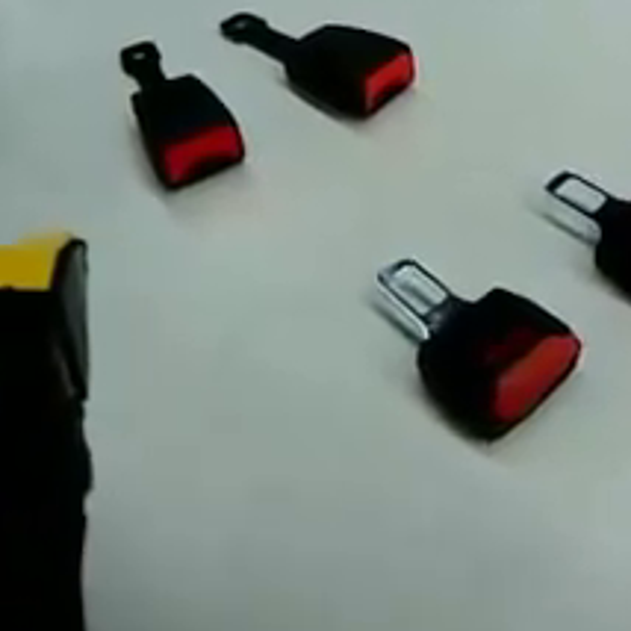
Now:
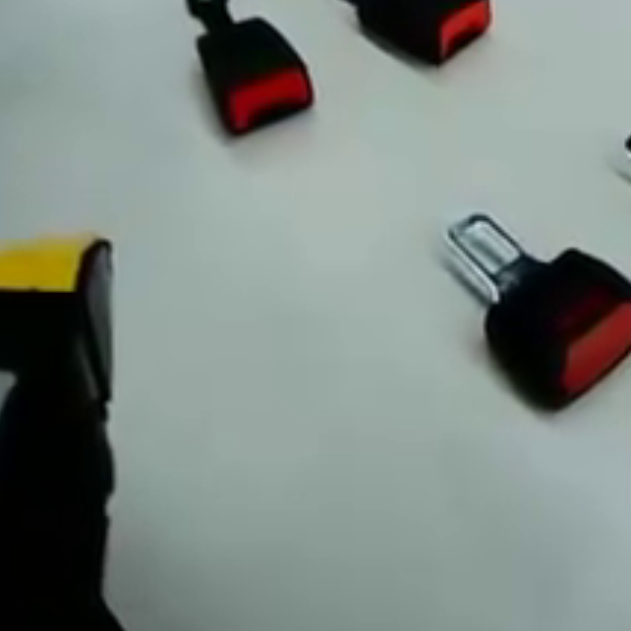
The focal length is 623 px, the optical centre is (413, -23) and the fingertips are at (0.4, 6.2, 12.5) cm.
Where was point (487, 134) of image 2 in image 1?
[413, 183]
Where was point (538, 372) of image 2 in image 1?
[470, 405]
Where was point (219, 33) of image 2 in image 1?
[153, 90]
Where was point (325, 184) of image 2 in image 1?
[259, 235]
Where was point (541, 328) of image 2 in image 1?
[471, 363]
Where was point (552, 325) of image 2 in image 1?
[482, 360]
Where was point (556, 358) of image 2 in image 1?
[487, 391]
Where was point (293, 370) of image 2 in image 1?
[235, 410]
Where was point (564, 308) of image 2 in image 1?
[493, 343]
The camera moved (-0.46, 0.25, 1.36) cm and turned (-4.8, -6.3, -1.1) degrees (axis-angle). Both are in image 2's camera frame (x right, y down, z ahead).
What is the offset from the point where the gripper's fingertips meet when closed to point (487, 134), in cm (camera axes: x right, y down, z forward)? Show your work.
In image 1: (413, 183)
Lens distortion: small
With the camera's turn undone = (413, 183) rotated by (4.8, 6.3, 1.1) degrees = (478, 128)
Shift in x = 478 − 487 = -9 px, too small to triangulate
Estimated depth ≈ 29.7 cm
Right of the camera ≈ 3.7 cm
Down from the camera ≈ 7.7 cm
Offset = (right, down, depth) − fingertips = (3.7, 7.7, 29.7) − (0.4, 6.2, 12.5) = (3.3, 1.5, 17.2) cm
Would closing now pinch that exact spot? no
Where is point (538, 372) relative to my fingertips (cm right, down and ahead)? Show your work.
In image 1: (470, 405)
Lens distortion: too large to triangulate
Estimated depth ≈ 17.3 cm
Right of the camera ≈ 4.1 cm
Down from the camera ≈ 13.1 cm
Offset = (right, down, depth) − fingertips = (4.1, 13.1, 17.3) − (0.4, 6.2, 12.5) = (3.7, 6.9, 4.8) cm
Would closing now pinch that exact spot? no
